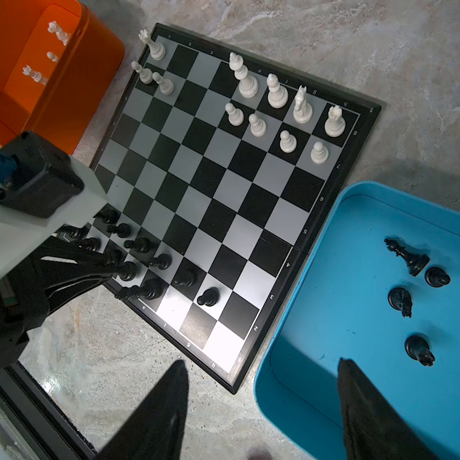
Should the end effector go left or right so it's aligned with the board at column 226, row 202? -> left
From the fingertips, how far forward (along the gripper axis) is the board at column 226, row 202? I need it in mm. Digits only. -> 183
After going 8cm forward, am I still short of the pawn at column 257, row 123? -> yes
